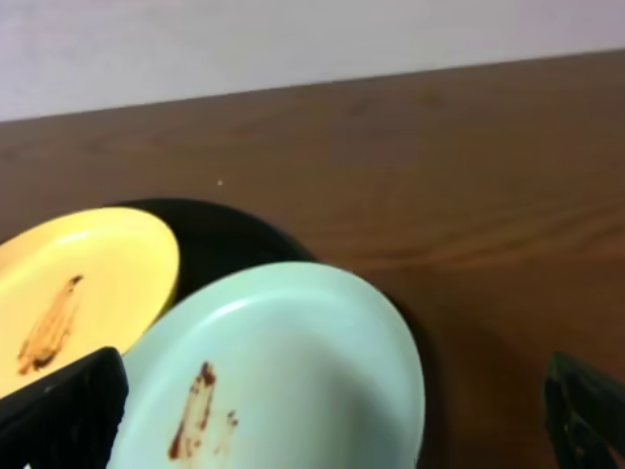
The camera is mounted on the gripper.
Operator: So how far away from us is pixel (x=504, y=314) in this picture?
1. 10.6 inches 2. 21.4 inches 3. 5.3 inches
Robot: 1.
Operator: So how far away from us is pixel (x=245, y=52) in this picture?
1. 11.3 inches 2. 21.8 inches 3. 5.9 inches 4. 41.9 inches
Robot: 2.
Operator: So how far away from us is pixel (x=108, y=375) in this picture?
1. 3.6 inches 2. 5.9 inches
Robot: 1.
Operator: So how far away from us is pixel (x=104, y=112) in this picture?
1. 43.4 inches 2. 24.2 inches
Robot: 2.
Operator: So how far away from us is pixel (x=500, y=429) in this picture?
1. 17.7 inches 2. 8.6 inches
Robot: 2.
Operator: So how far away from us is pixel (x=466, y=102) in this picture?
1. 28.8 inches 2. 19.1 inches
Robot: 2.
